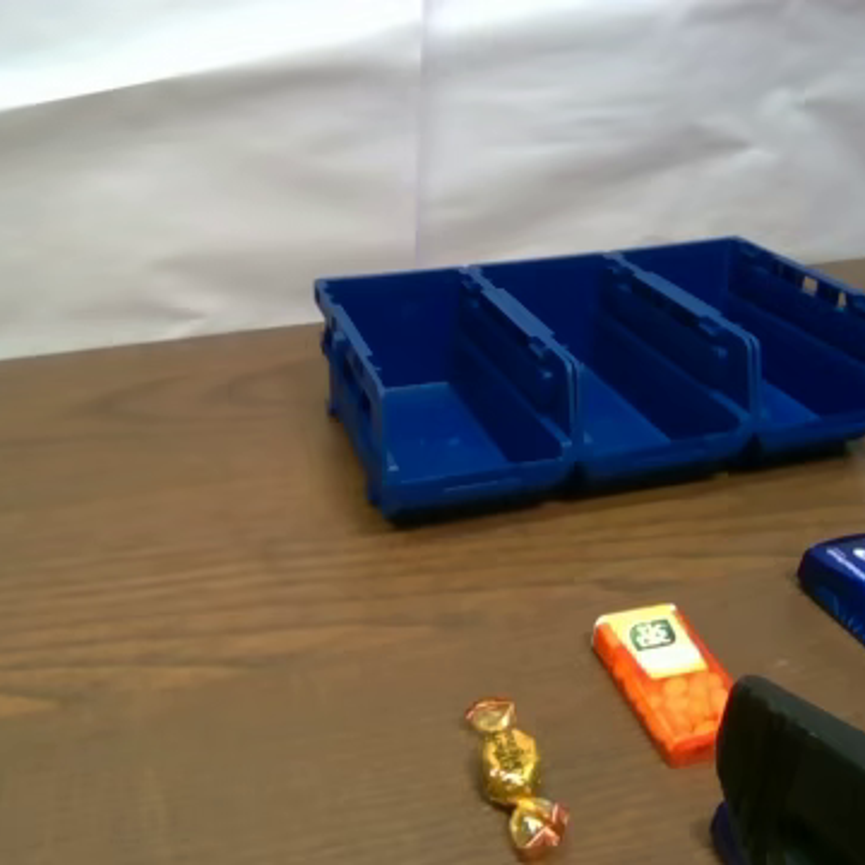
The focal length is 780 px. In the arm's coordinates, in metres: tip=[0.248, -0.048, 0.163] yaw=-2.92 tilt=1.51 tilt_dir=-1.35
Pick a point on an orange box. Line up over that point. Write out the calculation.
Orange box: pixel (666, 671)
Spot straight below the gripper: below the image
Gap right in the image ≈ 0.118 m
Gap up in the image ≈ 0.155 m
Image right, in the arm's axes = (cos(yaw), sin(yaw)) = (cos(-2.92), sin(-2.92)) = (-0.976, -0.220)
Image up, in the arm's axes = (-sin(yaw), cos(yaw)) = (0.220, -0.976)
Move = gap right · image right + gap up · image up = 0.118 · (-0.976, -0.220) + 0.155 · (0.220, -0.976) = (-0.081, -0.177) m
Target = tip + move = (0.248, -0.048) + (-0.081, -0.177) = (0.167, -0.225) m
Distance to move = √((-0.081)² + (-0.177)²) = 0.195 m
Already lined up (within 0.02 m)? 0.195 ≥ 0.02, so no
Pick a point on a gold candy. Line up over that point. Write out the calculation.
Gold candy: pixel (512, 758)
Spot straight below the gripper: below the image
Gap right in the image ≈ 0.054 m
Gap up in the image ≈ 0.117 m
Image right, in the arm's axes = (cos(yaw), sin(yaw)) = (cos(-2.92), sin(-2.92)) = (-0.976, -0.220)
Image up, in the arm's axes = (-sin(yaw), cos(yaw)) = (0.220, -0.976)
Move = gap right · image right + gap up · image up = 0.054 · (-0.976, -0.220) + 0.117 · (0.220, -0.976) = (-0.027, -0.126) m
Target = tip + move = (0.248, -0.048) + (-0.027, -0.126) = (0.221, -0.174) m
Distance to move = √((-0.027)² + (-0.126)²) = 0.129 m
Already lined up (within 0.02 m)? 0.129 ≥ 0.02, so no
